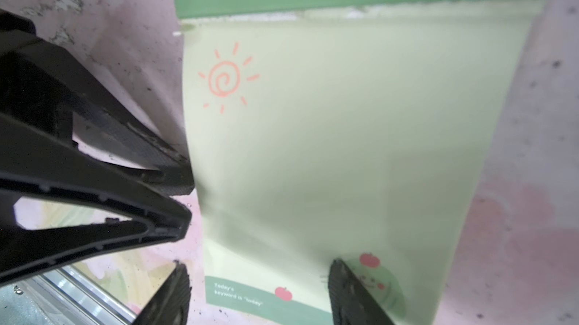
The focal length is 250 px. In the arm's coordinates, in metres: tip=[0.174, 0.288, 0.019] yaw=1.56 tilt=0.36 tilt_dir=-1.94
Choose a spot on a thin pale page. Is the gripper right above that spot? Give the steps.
Thin pale page: at (343, 108)
Where the gripper would land: (264, 260)
Gap right in the picture ≈ 0.024 m
Gap up in the picture ≈ 0.063 m
Picture right, in the arm's axes = (cos(yaw), sin(yaw)) = (cos(1.56), sin(1.56)) = (0.011, 1.000)
Picture up, in the arm's axes = (-sin(yaw), cos(yaw)) = (-1.000, 0.011)
Move = gap right * picture right + gap up * picture up = 0.024 * (0.011, 1.000) + 0.063 * (-1.000, 0.011) = (-0.063, 0.025) m
Goal = tip + move = (0.174, 0.288) + (-0.063, 0.025) = (0.111, 0.313) m
Length of the move = sqrt((-0.063)^2 + 0.025^2) = 0.068 m
Lined up (within 0.02 m)? 0.068 >= 0.02, so no
